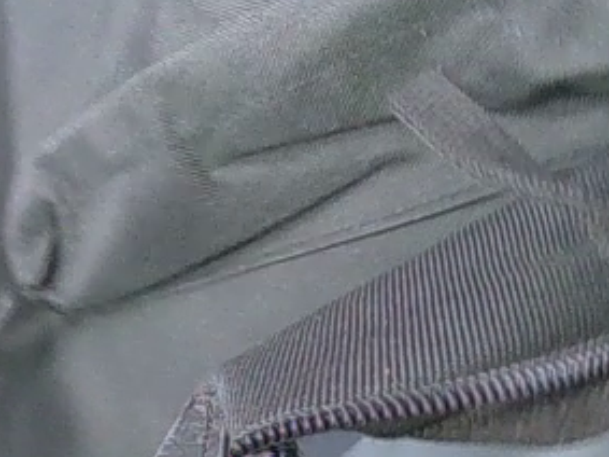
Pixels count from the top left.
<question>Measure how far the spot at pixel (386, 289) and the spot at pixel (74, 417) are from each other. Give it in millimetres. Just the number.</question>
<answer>210</answer>
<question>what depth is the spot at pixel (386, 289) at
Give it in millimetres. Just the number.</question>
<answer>135</answer>
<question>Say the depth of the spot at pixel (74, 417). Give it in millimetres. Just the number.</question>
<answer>310</answer>
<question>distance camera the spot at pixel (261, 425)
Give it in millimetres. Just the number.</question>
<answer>115</answer>
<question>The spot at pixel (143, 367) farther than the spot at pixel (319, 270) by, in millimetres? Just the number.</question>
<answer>39</answer>
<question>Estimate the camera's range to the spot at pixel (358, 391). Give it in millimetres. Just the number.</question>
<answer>118</answer>
